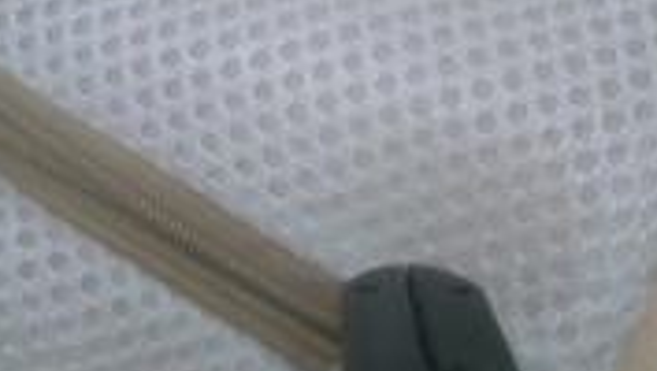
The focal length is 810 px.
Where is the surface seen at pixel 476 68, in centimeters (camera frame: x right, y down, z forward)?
(2.1, -1.6, 11.5)

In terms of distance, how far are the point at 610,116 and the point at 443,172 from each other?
2.3cm

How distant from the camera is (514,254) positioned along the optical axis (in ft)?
0.342

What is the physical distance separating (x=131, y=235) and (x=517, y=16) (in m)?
0.062

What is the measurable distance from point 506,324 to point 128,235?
0.173 feet

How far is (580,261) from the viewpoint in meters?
0.107

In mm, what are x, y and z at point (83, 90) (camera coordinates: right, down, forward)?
(-37, -14, 125)

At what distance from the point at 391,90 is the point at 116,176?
1.66 inches

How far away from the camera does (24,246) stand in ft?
0.390

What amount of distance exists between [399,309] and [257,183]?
0.031 metres

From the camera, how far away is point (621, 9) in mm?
113

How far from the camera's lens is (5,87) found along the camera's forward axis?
5.02 inches

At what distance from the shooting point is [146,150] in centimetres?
12.1

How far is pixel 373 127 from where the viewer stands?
11.5 cm

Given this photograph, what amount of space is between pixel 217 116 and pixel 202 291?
0.030 metres

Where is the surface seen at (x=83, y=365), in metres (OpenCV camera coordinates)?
(-0.032, 0.024, 0.104)

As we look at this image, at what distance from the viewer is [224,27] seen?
0.124 metres

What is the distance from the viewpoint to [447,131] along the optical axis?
113mm
